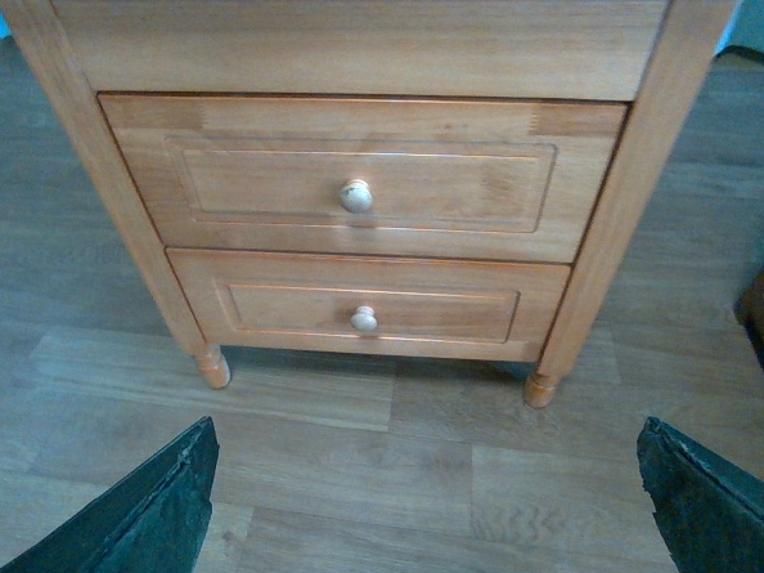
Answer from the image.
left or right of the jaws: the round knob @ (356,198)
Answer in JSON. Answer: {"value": "left"}
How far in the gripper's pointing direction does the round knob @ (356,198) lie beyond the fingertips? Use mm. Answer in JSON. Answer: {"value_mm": 305}
